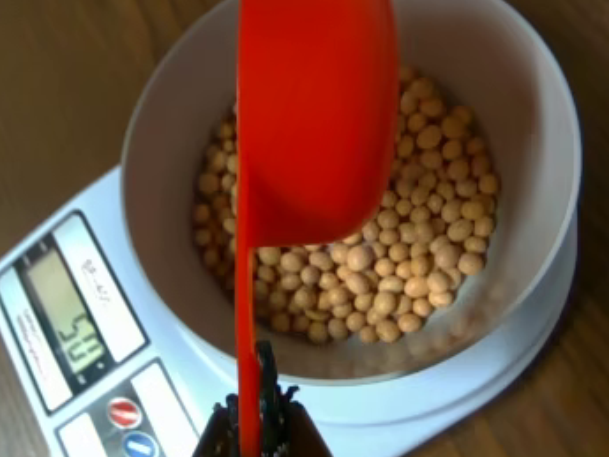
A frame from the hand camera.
Measured from the camera, the point at column 32, row 404 is 22.1cm away.
A straight line from the point at column 232, row 214 to the point at column 50, row 143 would be 13.7cm long.
The z-distance from the camera to the point at column 413, row 157 is 18.4cm.
Going straight from the point at column 413, row 157 to the point at column 265, row 96 covers 9.6cm.
The range from the camera to the point at column 50, row 143 is 27.0cm.
